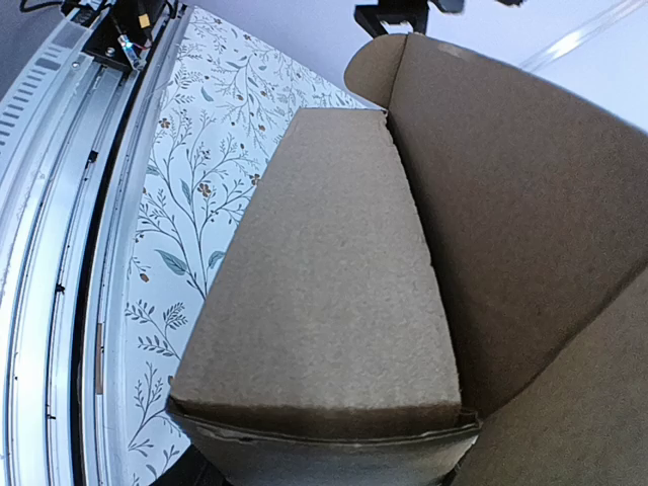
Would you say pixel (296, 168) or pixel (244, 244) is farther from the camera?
Pixel (296, 168).

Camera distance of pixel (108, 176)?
272 millimetres.

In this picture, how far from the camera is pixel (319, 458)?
51 millimetres.

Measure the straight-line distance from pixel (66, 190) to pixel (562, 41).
1035 millimetres.

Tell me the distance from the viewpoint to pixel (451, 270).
77 millimetres.

